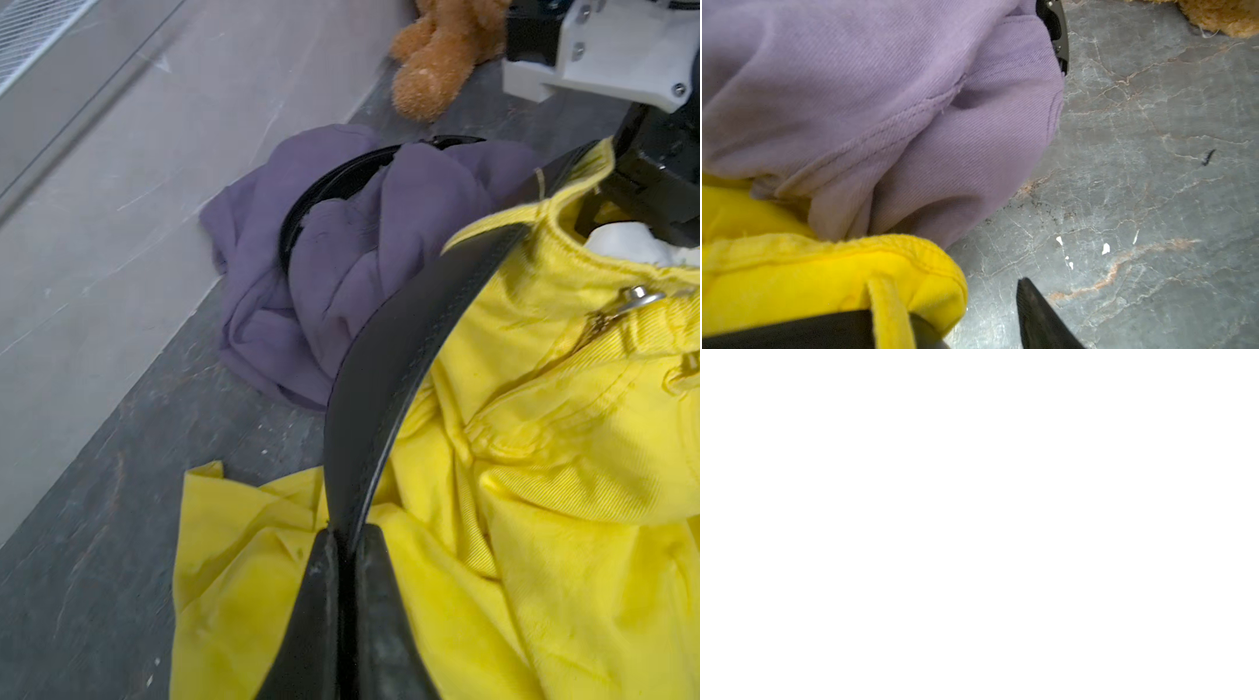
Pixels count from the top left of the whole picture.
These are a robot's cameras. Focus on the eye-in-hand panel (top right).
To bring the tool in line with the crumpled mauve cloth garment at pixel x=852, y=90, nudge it left.
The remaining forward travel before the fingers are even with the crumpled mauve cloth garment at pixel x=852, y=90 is 3.4 cm.
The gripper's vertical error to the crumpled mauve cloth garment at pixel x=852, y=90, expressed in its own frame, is 8.0 cm up.
